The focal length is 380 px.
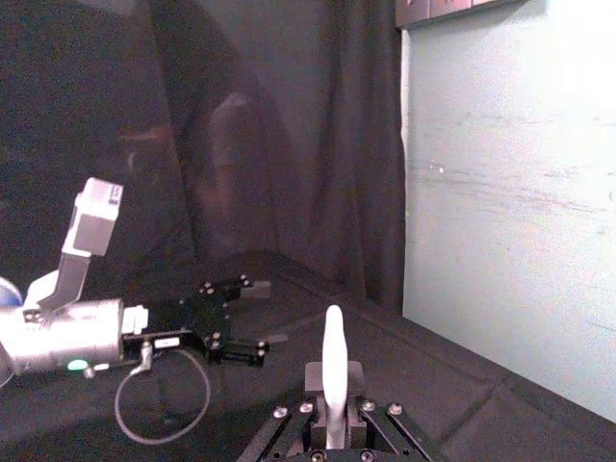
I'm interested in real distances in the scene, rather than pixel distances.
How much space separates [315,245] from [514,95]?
0.511 m

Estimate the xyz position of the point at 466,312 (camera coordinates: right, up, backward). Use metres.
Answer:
(0.353, -0.180, -0.840)

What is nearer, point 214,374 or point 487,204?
point 214,374

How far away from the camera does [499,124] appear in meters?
0.698

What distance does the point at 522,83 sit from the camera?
2.135 feet

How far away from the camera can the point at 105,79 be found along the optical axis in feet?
2.152

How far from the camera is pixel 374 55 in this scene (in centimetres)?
80.3

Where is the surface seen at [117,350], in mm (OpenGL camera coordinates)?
(-170, -107, -337)

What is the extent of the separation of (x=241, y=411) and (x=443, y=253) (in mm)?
603

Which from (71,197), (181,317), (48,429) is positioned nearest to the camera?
(181,317)

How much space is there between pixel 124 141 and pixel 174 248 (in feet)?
0.772

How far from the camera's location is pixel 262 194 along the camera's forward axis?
859mm

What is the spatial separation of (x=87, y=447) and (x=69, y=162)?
19.35 inches

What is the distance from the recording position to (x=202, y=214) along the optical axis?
2.678ft

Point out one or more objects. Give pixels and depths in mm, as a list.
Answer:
- handle (334, 351): 144 mm

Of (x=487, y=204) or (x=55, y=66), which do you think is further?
(x=487, y=204)

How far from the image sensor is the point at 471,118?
0.739 meters

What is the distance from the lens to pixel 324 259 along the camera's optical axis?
3.063 ft
